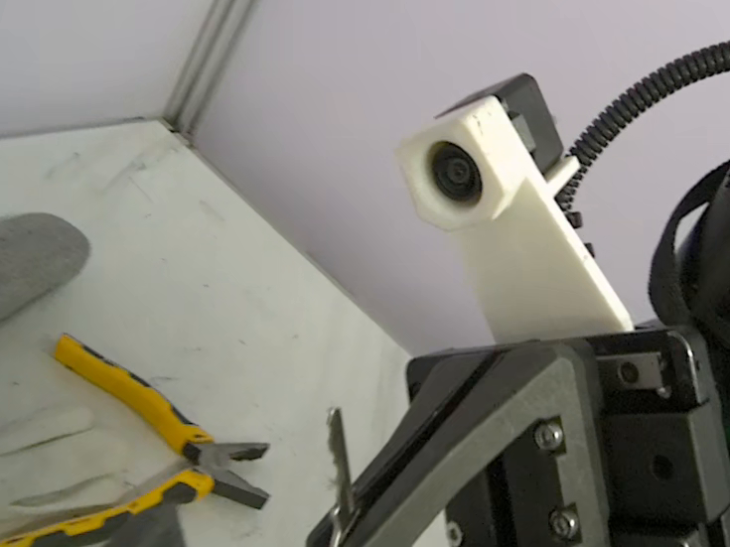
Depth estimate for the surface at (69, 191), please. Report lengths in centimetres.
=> Close to 63 centimetres.
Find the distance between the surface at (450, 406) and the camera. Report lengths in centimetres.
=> 19 centimetres or so.
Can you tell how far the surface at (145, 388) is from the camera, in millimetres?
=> The camera is 504 millimetres from the surface at (145, 388).
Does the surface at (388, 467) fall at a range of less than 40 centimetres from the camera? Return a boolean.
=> True
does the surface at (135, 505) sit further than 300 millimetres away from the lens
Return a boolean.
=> True
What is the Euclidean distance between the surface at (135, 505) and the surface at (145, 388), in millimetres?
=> It's about 83 millimetres.
